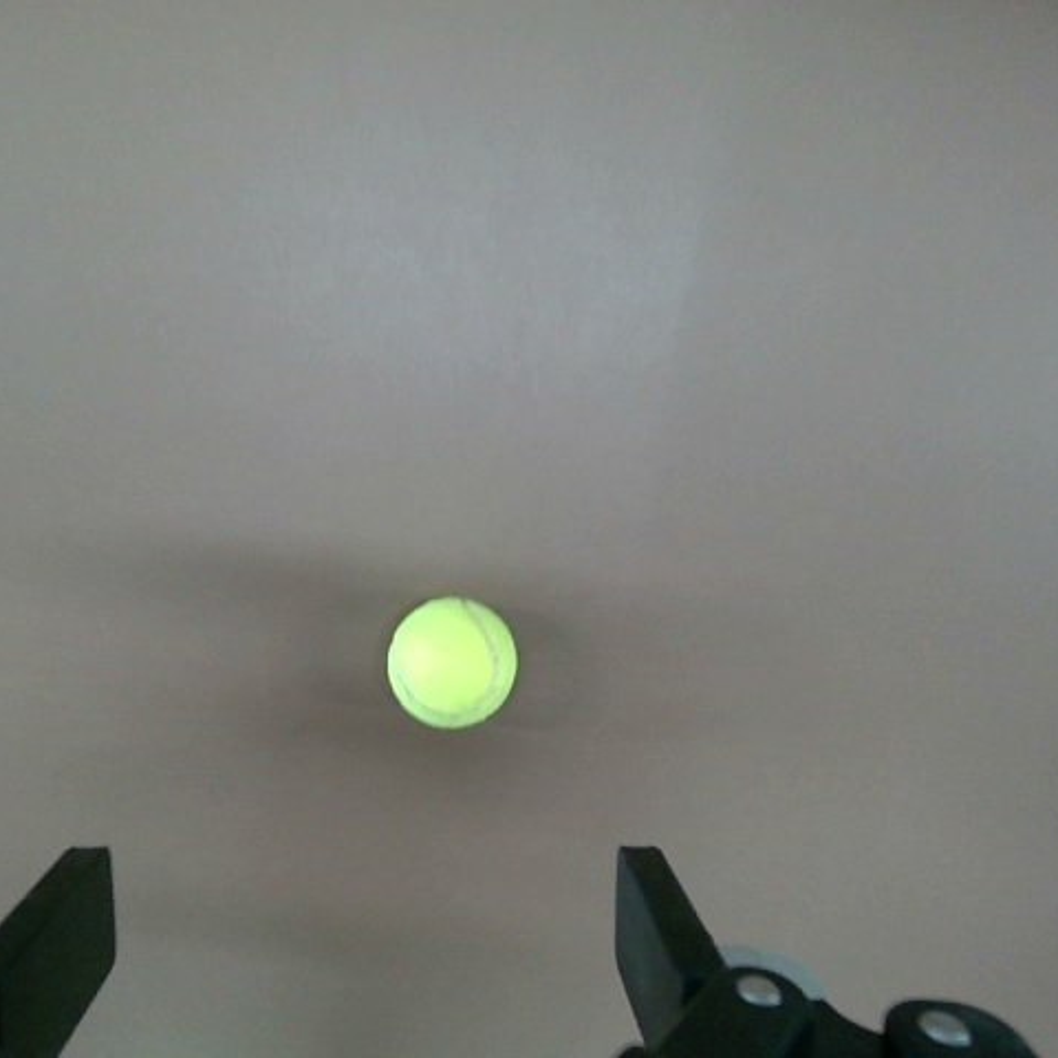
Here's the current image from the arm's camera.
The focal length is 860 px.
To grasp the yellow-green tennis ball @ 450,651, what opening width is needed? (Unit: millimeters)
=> 65 millimeters
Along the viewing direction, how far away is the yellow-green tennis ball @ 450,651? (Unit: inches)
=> 16.6 inches
